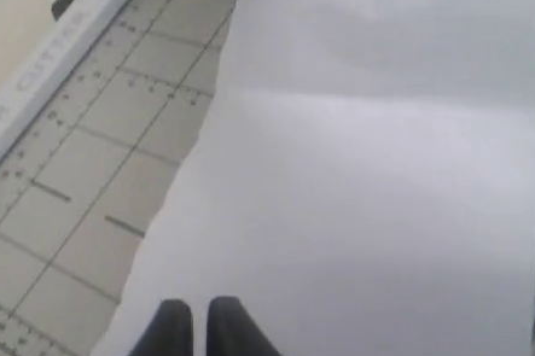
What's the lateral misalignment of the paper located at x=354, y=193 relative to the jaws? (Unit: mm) 50mm to the right
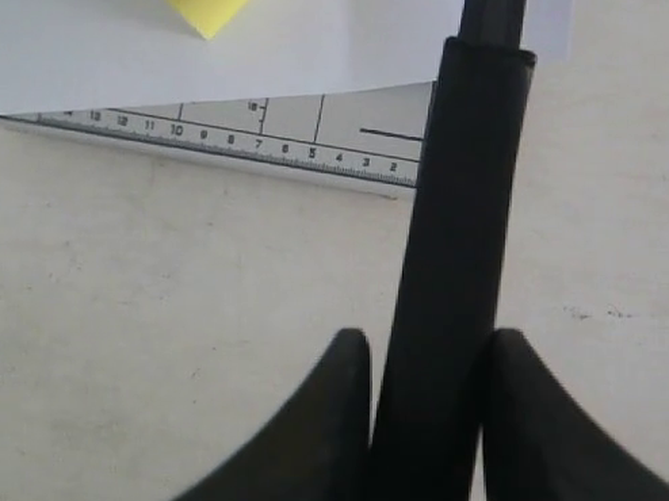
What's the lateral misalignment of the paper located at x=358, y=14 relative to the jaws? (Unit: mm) 23mm to the left
